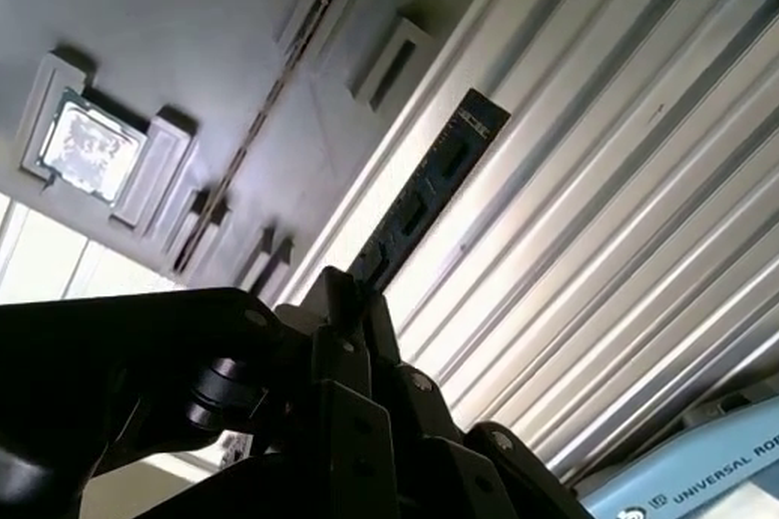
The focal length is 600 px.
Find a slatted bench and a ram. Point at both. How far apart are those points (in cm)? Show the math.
Slatted bench: at (620, 227), depth ≈ 29.2 cm
Ram: at (427, 196), depth ≈ 13.9 cm
Gap across the image ≈ 12.6 cm
Depth gap = 29.2 - 13.9 = 15.3 cm
Straight-line distance = sqrt(gap across the image^2 + depth gap^2) = sqrt(12.6^2 + 15.3^2) = 19.8 cm
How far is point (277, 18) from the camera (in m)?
0.24
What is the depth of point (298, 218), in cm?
28.5
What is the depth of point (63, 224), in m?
0.28
